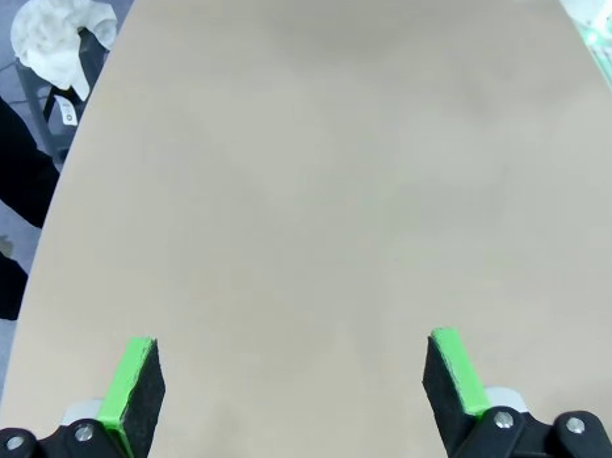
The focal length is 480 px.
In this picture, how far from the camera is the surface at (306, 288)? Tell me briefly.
From the lens, the surface at (306, 288) is about 14.1 in away.
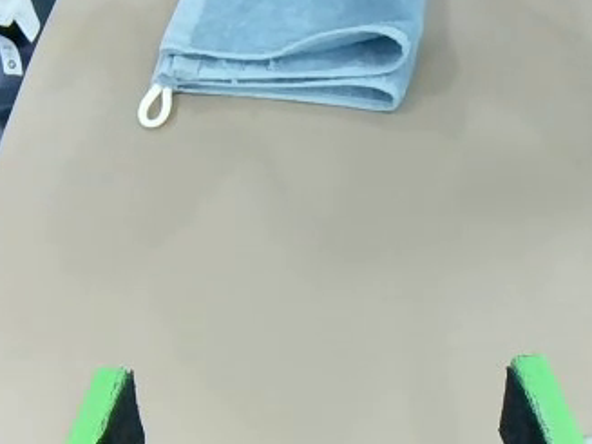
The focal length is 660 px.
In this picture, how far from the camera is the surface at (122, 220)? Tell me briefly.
From the lens, the surface at (122, 220) is about 15.3 in away.
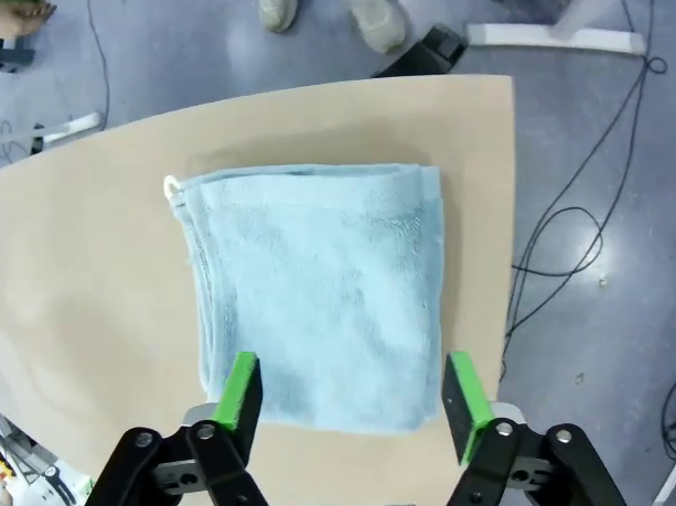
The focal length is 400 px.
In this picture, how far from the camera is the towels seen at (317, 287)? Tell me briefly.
From the lens, the towels seen at (317, 287) is about 10.4 in away.
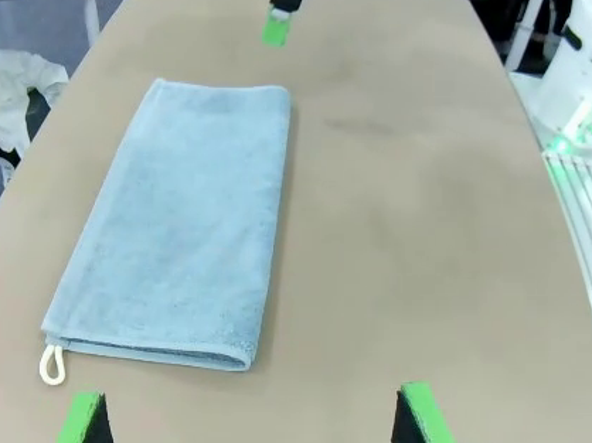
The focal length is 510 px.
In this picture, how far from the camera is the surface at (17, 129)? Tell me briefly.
From the lens, the surface at (17, 129) is about 49.1 in away.
